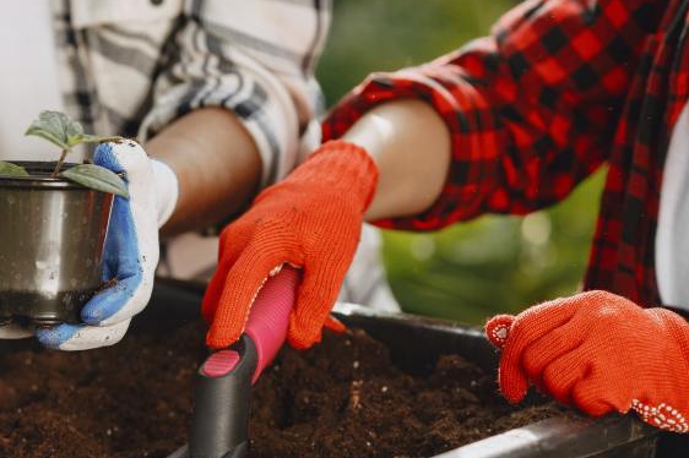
How far does the camera sit from the plastic plant pot? About 42.6 inches
how far away is the hand cultivator fork from the camera in this shot About 45.1 inches
I'm trying to tell which is farther from the camera, the point at 661,367 or the point at 540,21. The point at 540,21
Along the viewing direction, how far away is the orange gardening glove at 294,239? About 48.5 inches
